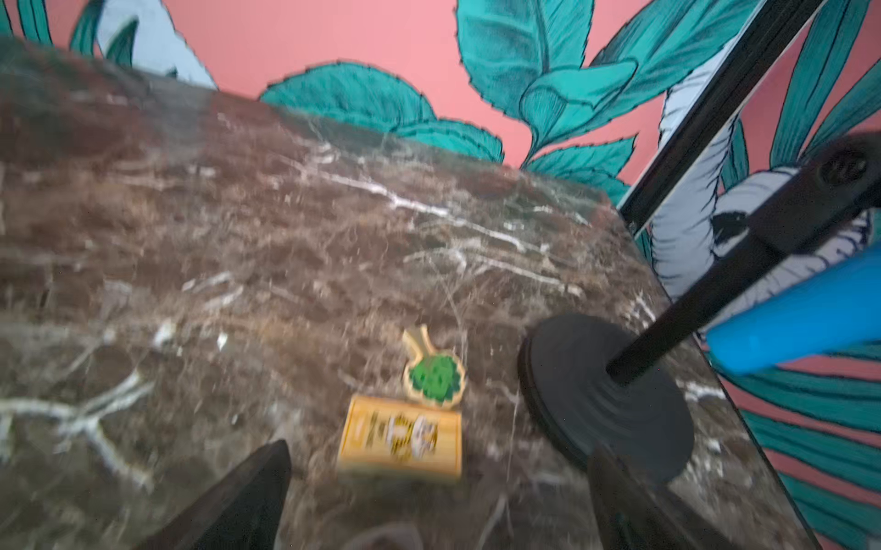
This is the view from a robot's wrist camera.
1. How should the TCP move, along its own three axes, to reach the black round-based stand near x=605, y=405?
Move the gripper 107 mm to the right, 67 mm down and 83 mm forward.
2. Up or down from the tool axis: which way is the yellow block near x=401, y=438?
For pointing at the yellow block near x=401, y=438, the required vertical shift in the end effector's frame is down.
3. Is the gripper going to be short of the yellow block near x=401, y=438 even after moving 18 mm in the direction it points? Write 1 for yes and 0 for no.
1
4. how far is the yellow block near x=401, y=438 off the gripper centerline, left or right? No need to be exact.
From here, 19 mm to the left.
